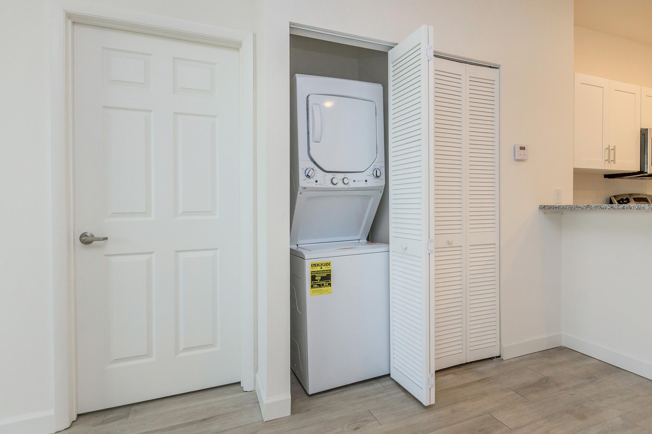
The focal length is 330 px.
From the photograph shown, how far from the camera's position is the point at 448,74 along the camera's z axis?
218cm

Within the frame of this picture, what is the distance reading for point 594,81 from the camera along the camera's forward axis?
8.88ft

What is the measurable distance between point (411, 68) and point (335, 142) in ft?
1.95

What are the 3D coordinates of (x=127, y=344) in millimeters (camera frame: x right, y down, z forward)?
(-1089, 699, 1830)

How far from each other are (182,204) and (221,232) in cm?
27

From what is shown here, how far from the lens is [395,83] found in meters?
2.04

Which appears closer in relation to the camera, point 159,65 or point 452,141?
point 159,65

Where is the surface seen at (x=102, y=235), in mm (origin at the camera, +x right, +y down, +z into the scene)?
(-1195, 98, 1784)

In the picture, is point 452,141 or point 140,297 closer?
point 140,297

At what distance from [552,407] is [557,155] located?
5.84 feet

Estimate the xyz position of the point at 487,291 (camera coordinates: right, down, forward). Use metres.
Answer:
(1.13, 0.52, 2.34)

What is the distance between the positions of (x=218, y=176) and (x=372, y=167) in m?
0.96

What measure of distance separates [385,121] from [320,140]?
2.14 feet

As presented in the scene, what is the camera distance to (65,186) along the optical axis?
1651mm

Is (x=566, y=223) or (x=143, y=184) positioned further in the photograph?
(x=566, y=223)

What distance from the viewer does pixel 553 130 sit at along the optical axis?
2541 mm

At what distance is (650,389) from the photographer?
1.98 metres

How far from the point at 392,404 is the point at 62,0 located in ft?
8.73

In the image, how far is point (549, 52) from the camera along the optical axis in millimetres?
2523

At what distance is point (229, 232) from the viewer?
2035 millimetres

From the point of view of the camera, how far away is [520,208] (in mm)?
2438
